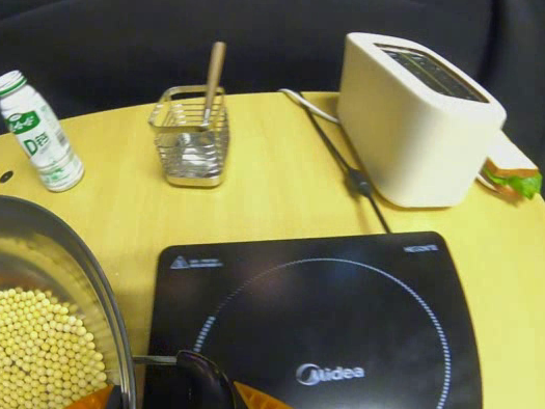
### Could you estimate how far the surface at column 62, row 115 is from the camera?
624 millimetres

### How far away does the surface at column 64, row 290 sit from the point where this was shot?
167 millimetres

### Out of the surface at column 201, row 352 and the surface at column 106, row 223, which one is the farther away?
the surface at column 106, row 223

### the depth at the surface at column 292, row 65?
678 millimetres

